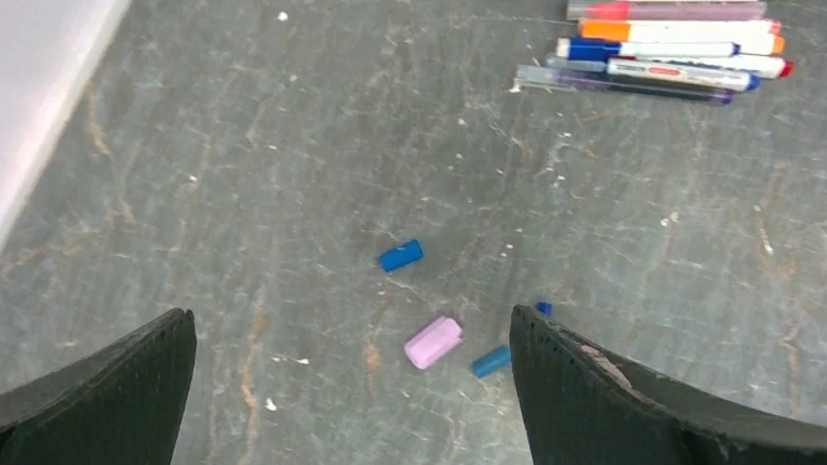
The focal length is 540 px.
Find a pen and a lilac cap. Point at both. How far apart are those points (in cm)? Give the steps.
Pen: pixel (534, 76), depth ≈ 39.3 cm
Lilac cap: pixel (435, 341), depth ≈ 39.2 cm
Gap in the image plane ≈ 20.6 cm
Depth gap = 39.3 - 39.2 = 0.1 cm
Straight-line distance = √(gap in the image plane² + depth gap²) = √(20.6² + 0.1²) = 20.6 cm
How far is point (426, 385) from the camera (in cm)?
40.9
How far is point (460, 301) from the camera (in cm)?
40.4
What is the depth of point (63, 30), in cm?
48.4
